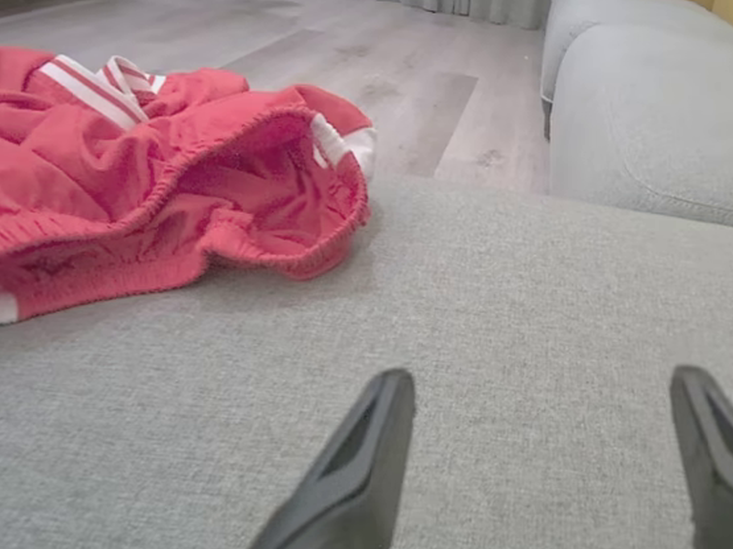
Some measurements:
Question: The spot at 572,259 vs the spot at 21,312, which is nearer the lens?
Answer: The spot at 21,312.

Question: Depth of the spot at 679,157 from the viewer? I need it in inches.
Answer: ~24.9 inches.

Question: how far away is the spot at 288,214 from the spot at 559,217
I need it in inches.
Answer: ~6.7 inches.

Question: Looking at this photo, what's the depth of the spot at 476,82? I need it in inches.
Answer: ~90.9 inches.

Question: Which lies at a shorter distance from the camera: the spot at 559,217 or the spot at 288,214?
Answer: The spot at 288,214.

